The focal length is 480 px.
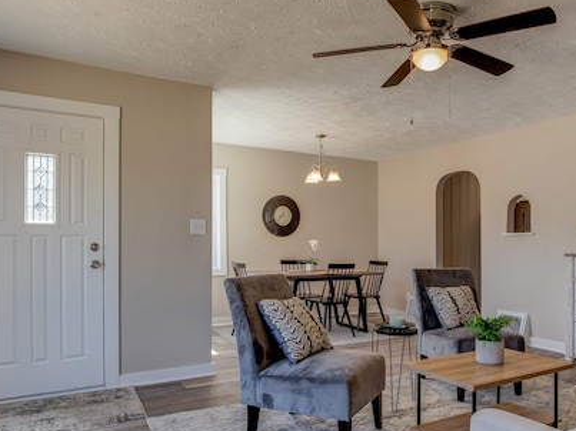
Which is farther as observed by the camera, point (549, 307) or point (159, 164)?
point (549, 307)

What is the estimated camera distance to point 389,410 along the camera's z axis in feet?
10.0

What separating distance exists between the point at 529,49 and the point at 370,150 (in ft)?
12.0

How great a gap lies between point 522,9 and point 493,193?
3.20 m

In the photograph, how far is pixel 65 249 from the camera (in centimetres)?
369

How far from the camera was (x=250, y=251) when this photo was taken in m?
6.69

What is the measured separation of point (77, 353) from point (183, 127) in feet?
6.33

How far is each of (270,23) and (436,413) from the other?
2622 mm

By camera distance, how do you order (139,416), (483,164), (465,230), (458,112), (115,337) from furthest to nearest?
(465,230) > (483,164) > (458,112) > (115,337) > (139,416)

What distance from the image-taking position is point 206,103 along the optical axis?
4203mm

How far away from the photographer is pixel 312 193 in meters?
7.14

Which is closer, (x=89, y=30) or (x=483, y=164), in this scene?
(x=89, y=30)

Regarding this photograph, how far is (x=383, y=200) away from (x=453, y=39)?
199 inches

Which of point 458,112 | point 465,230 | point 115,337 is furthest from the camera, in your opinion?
point 465,230

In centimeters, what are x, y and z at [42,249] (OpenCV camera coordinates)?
(-174, 25, 362)

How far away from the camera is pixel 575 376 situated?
12.3ft

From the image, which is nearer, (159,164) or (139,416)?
(139,416)

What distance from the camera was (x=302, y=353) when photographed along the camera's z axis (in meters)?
2.71

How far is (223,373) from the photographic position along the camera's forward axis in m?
4.11

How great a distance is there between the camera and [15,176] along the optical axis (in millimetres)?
3581

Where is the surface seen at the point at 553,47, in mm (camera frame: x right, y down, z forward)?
(1750, -1104, 3065)

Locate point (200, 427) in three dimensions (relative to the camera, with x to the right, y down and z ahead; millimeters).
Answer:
(-520, 1287, 2914)

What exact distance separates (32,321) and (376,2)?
3126 millimetres
